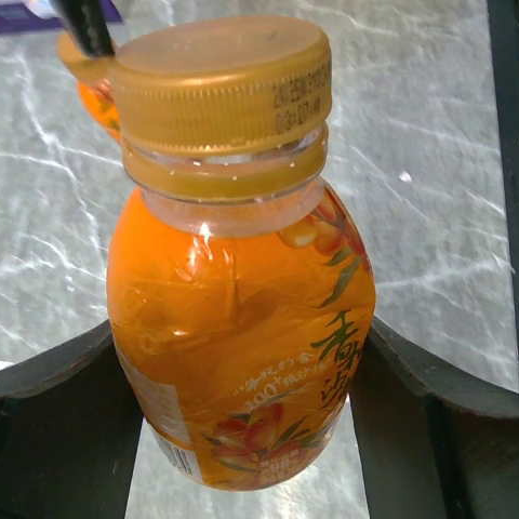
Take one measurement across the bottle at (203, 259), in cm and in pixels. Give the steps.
True size ≈ 5.6 cm
Opposite edges: (107, 278), (356, 231)
Size in the image = sqrt((356 - 107)^2 + (278 - 231)^2) = 253 px
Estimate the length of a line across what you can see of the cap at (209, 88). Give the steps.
True size ≈ 3.5 cm
Opposite edges: (112, 97), (330, 77)
Size in the image = sqrt((330 - 112)^2 + (97 - 77)^2) = 219 px
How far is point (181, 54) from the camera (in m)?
0.07
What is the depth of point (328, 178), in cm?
35.8
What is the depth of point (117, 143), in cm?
42.0
